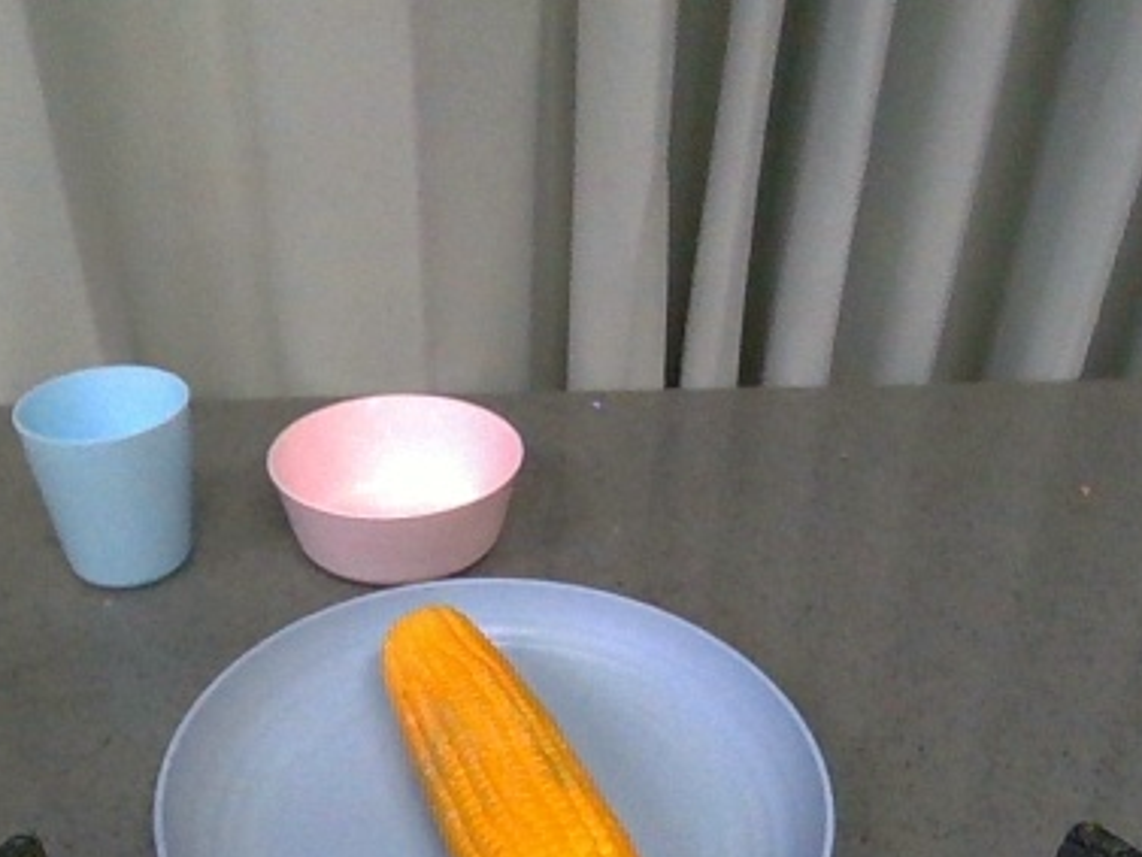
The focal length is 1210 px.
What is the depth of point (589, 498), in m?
0.61
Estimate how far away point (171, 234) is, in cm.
70.2
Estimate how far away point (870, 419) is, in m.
0.68
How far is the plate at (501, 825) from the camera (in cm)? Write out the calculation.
Real span ≈ 21.5 cm
Edges: (156, 825), (831, 825)
Span in the image = 831 - 156 = 675 px
Depth = focal length × real span / span in the image = 1210 × 21.5 / 675 = 38.5 cm
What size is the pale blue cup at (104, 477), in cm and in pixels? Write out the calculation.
Real span ≈ 10.2 cm
Edges: (99, 367), (109, 585)
Span in the image = √((109 - 99)² + (585 - 367)²) = 218 px
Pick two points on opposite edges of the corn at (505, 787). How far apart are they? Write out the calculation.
Real span ≈ 4.9 cm
Edges: (436, 822), (574, 753)
Span in the image = √((574 - 436)² + (822 - 753)²) = 154 px
